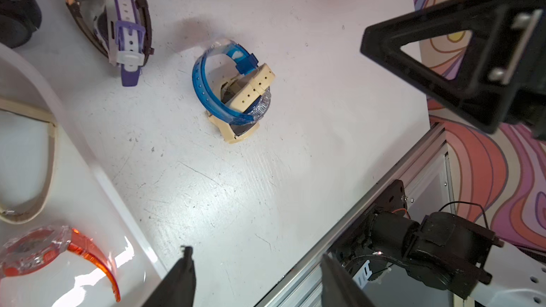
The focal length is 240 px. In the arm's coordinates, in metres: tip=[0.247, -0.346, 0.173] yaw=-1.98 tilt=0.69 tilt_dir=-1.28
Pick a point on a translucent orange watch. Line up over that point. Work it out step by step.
Translucent orange watch: pixel (29, 251)
Spot straight below the gripper: (168, 187)
Offset right in the picture ~ -0.096 m
Offset up in the picture ~ -0.023 m
Picture right, in the arm's axes = (cos(yaw), sin(yaw)) = (cos(-1.98), sin(-1.98)) = (-0.398, -0.917)
Picture up, in the arm's axes = (-sin(yaw), cos(yaw)) = (0.917, -0.398)
Move = offset right * picture right + offset up * picture up = -0.096 * (-0.398, -0.917) + (-0.023) * (0.917, -0.398) = (0.017, 0.097) m
Goal = tip + move = (0.247, -0.346) + (0.017, 0.097) = (0.264, -0.249) m
Distance to move = sqrt(0.017**2 + 0.097**2) = 0.098 m
Lined up to begin with (within 0.02 m)? 0.098 >= 0.02, so no
